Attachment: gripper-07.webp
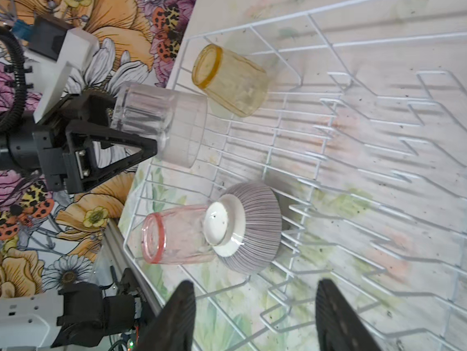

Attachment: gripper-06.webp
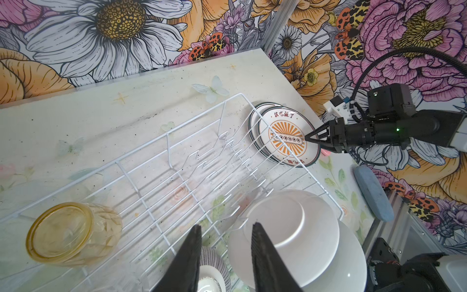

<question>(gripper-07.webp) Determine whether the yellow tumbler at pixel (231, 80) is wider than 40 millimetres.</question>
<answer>Yes</answer>
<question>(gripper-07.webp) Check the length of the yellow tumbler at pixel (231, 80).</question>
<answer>114 millimetres</answer>
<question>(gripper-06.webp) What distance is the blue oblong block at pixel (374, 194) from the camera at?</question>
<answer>503 millimetres</answer>
